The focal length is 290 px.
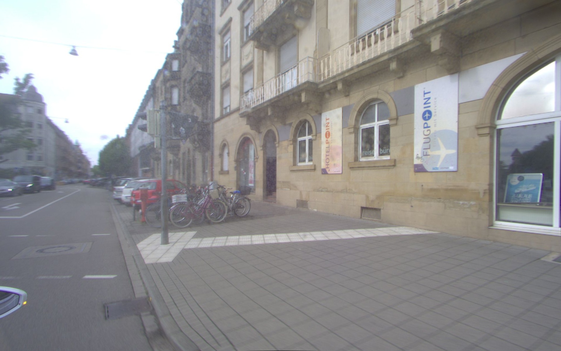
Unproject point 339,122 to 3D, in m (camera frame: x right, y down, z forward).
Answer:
(2.06, -1.96, 9.96)

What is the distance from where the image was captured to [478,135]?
6.32 meters

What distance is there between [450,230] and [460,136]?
2.12 m

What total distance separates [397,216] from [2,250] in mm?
9406

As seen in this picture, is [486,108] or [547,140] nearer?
[486,108]

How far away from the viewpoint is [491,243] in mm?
6000

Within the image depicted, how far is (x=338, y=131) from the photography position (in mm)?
10101

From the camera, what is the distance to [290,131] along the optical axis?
12.6 meters

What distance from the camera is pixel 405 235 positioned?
22.5 feet

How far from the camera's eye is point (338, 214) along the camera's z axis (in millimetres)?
10109

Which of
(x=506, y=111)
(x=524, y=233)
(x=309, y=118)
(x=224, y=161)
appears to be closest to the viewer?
(x=524, y=233)

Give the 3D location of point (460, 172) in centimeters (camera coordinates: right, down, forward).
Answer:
(416, -19, 664)

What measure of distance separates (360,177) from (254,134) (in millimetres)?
8143

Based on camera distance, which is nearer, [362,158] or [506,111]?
[506,111]

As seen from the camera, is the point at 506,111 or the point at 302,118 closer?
the point at 506,111

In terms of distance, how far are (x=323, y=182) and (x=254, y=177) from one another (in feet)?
28.5

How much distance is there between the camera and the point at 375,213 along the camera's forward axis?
8.84 meters

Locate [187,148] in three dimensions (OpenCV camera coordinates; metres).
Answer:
(-9.42, -3.13, 28.93)

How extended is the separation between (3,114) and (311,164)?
65.4 meters

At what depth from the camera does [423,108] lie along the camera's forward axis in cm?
740

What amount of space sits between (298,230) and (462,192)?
13.2ft

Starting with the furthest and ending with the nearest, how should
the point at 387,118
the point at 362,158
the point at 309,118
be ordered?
the point at 309,118 → the point at 362,158 → the point at 387,118

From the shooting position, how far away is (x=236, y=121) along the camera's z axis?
18018 millimetres
